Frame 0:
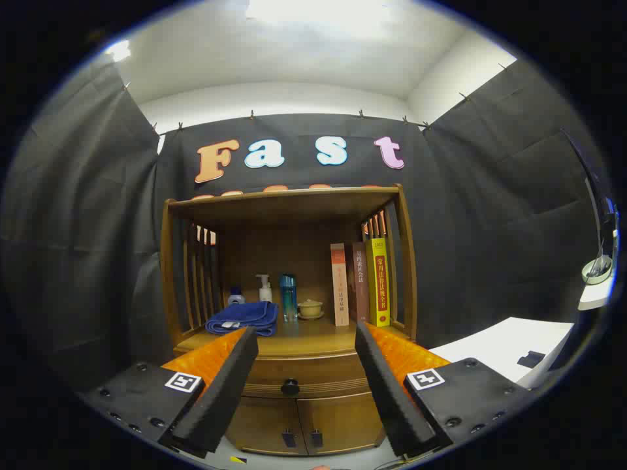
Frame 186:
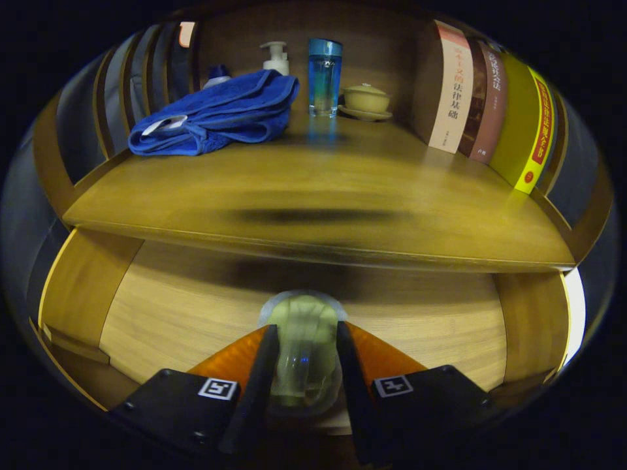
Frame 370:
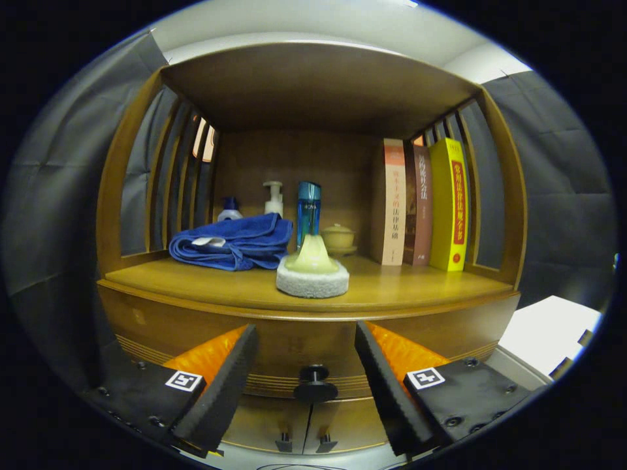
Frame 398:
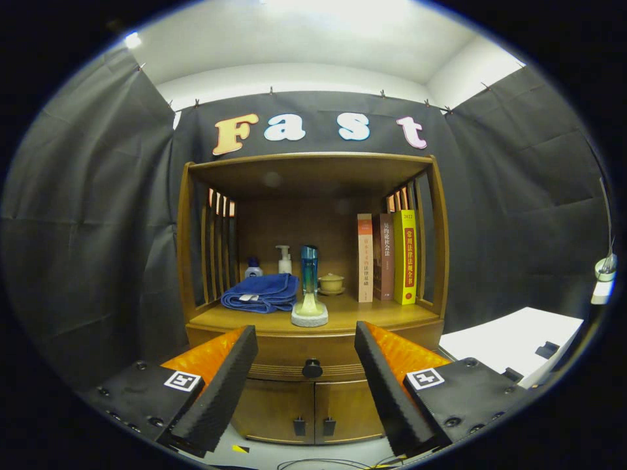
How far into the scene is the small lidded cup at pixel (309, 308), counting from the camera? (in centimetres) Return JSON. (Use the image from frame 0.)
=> {"result_cm": 68.7}
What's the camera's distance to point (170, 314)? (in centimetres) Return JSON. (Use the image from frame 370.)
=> {"result_cm": 16.4}
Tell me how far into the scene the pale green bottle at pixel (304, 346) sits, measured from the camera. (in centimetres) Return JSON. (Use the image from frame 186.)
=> {"result_cm": 11.7}
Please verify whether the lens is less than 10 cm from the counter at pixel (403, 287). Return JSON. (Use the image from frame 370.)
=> {"result": false}
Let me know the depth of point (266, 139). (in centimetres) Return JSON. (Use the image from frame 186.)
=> {"result_cm": 18.8}
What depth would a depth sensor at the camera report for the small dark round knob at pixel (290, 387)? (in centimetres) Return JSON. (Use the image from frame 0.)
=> {"result_cm": 33.6}
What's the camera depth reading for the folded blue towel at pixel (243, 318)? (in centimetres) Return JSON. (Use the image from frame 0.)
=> {"result_cm": 54.1}
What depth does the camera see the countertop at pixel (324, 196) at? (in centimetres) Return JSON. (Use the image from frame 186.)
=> {"result_cm": 12.2}
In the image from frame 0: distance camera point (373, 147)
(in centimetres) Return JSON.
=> {"result_cm": 140.7}
